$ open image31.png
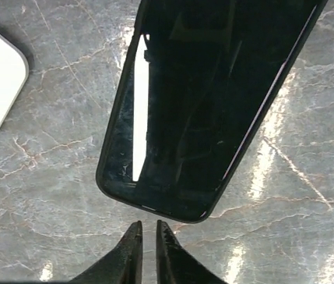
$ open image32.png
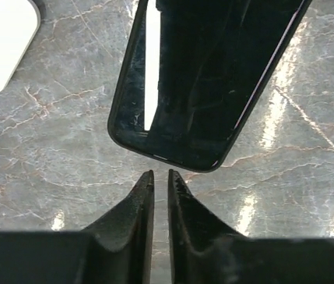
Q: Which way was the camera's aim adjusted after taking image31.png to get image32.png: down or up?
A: Down.
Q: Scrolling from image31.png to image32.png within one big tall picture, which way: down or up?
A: Down.
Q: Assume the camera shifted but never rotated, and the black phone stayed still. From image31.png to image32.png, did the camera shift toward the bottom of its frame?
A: Yes.
